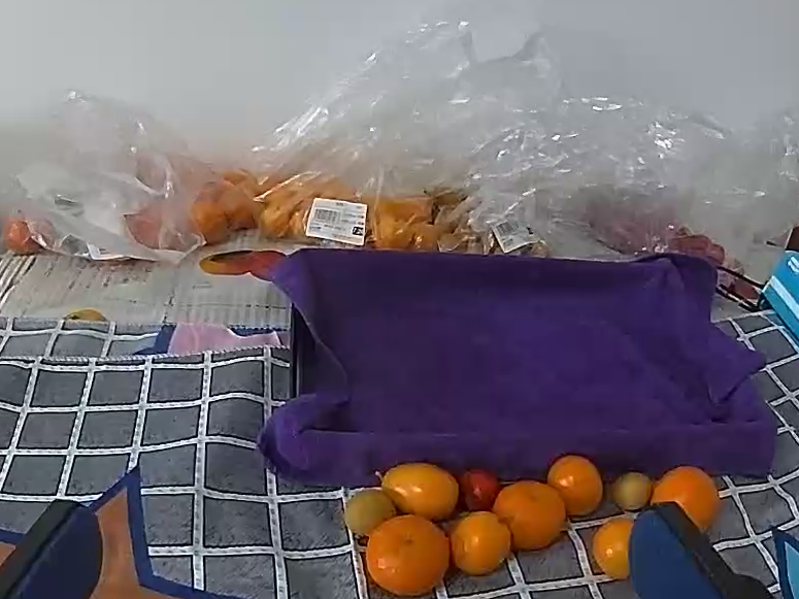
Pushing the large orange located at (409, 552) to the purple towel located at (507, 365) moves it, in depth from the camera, farther
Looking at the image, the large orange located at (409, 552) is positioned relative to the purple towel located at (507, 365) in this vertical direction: down.
